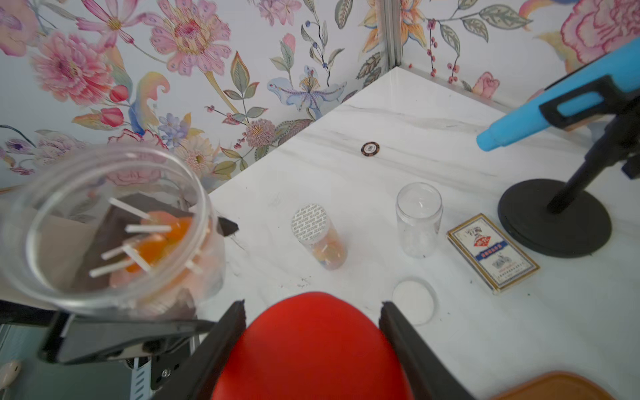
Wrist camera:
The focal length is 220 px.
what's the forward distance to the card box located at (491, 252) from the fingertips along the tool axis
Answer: 7.0 inches
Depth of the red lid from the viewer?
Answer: 3.0 inches
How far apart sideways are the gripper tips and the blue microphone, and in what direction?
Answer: 8.7 inches right
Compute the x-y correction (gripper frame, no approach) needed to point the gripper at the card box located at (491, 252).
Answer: 9.5 inches right; 4.7 inches down
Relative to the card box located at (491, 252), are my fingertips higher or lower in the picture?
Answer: Lower
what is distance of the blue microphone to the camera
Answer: 9.3 inches
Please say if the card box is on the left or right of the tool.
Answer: Right
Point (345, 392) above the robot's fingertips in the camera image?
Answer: No
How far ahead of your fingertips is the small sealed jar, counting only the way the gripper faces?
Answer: 7.1 inches
